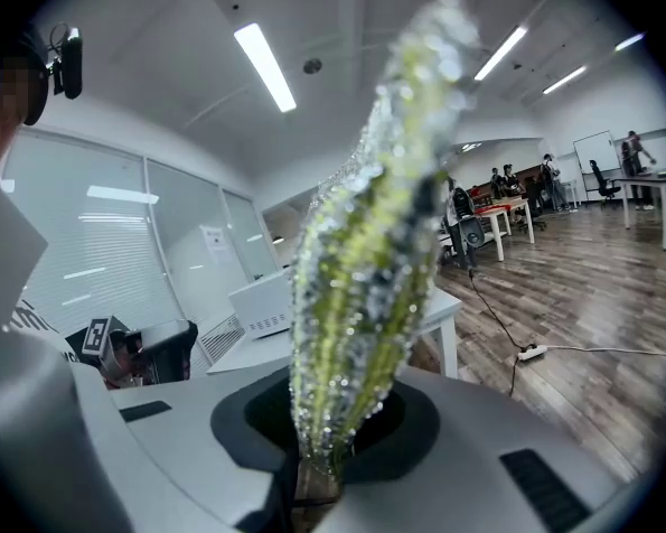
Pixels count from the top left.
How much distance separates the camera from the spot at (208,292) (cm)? Around 125.2 cm
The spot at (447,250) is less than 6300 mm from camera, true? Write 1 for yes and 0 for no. 1
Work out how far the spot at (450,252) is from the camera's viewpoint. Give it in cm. Around 273.9 cm
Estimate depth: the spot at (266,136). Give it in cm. Around 258.2 cm
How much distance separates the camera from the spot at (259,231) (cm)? Around 265.1 cm
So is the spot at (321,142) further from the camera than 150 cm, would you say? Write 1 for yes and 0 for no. 1
